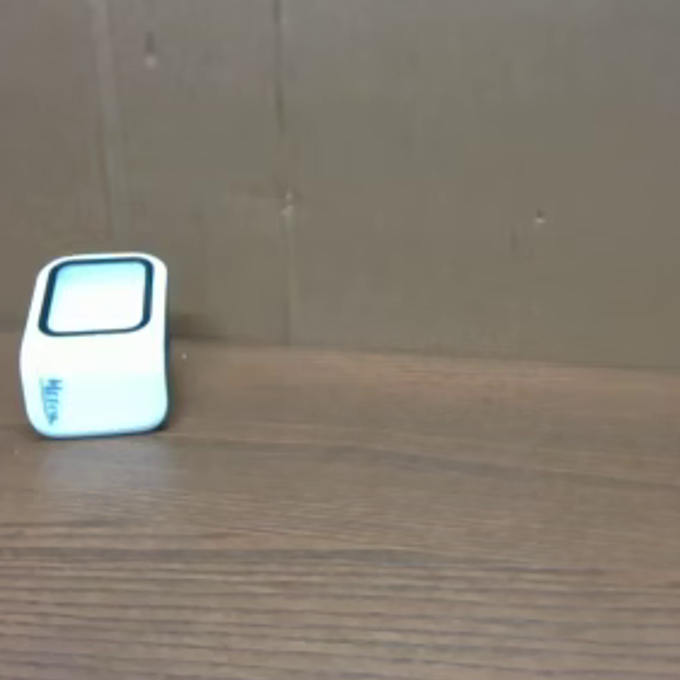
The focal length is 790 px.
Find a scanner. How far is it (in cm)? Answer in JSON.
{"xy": [100, 344], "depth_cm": 50.3}
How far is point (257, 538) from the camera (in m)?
0.42
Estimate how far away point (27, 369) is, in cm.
49.4
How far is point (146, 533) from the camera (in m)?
0.42
